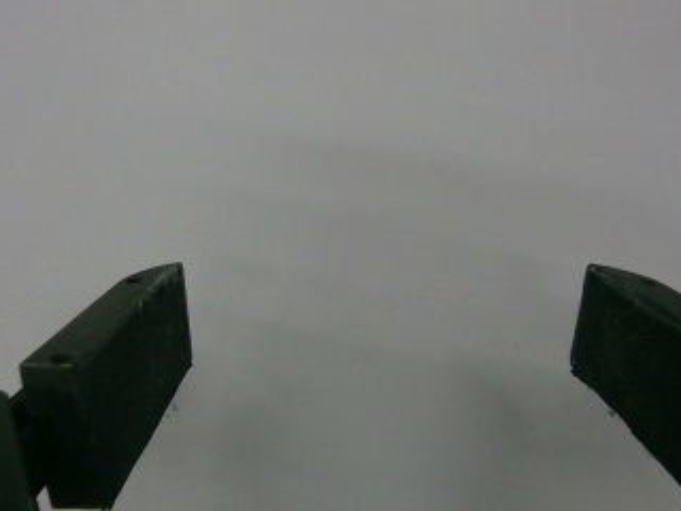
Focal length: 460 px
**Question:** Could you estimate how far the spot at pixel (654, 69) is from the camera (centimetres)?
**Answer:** about 19.1cm

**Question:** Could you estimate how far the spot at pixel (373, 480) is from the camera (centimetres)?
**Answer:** about 10.9cm

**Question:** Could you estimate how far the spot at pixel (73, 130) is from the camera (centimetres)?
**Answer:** about 15.8cm

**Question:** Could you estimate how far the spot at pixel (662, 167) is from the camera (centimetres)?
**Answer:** about 16.4cm

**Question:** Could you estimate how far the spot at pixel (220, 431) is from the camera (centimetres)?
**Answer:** about 11.2cm

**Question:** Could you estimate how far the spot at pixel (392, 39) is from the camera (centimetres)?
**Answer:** about 19.3cm

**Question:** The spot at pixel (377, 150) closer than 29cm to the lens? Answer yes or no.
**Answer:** yes

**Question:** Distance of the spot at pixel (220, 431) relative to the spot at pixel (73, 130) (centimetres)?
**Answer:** about 11.6cm

